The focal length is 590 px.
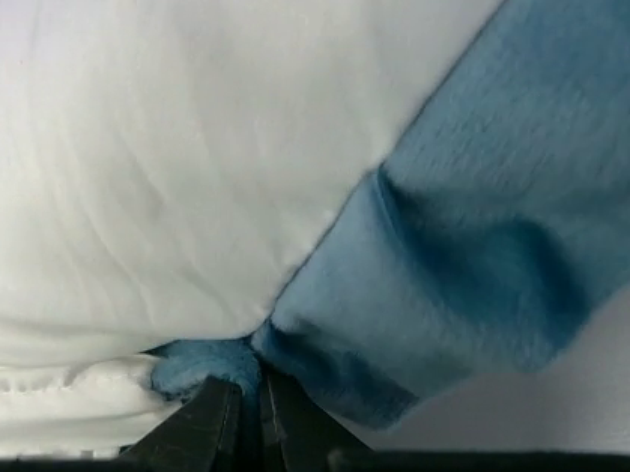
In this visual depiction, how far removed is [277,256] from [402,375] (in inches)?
1.45

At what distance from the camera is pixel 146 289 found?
13.2 cm

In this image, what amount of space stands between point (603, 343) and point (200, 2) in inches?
8.96

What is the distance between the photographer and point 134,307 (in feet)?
0.438

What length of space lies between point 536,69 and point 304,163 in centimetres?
4.2

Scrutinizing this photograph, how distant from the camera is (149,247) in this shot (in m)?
0.128

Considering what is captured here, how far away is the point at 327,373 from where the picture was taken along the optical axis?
5.06 inches

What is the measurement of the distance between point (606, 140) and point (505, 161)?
16 mm

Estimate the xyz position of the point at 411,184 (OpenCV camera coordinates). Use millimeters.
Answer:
(17, -9, 113)

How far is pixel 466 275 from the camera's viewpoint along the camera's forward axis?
0.119 metres

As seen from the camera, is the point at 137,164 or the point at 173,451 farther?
the point at 137,164

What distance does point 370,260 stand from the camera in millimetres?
117

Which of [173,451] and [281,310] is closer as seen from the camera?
[173,451]

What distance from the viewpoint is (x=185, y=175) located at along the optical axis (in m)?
0.122

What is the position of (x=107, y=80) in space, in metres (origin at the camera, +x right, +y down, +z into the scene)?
(-0.042, -0.032, 0.121)

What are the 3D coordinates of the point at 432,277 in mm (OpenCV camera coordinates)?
(22, 8, 117)

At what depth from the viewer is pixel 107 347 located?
0.140 meters

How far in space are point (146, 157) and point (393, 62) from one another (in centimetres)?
5.2

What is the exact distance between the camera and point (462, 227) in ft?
0.384

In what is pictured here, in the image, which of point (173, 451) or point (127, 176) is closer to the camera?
point (173, 451)

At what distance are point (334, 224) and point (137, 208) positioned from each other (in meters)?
0.042
